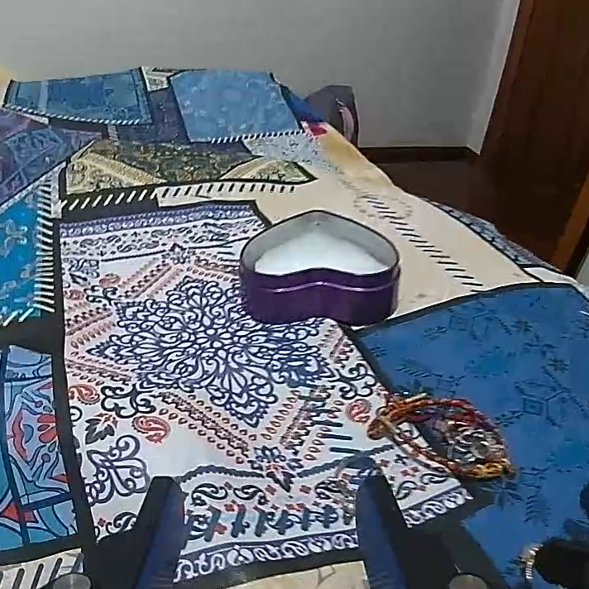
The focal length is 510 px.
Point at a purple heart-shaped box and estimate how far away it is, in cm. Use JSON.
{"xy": [299, 283], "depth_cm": 30.1}
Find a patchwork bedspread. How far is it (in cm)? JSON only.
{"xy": [32, 339], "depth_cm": 26.5}
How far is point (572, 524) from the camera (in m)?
0.196
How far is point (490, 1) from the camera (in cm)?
163.3
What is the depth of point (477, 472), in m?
0.219
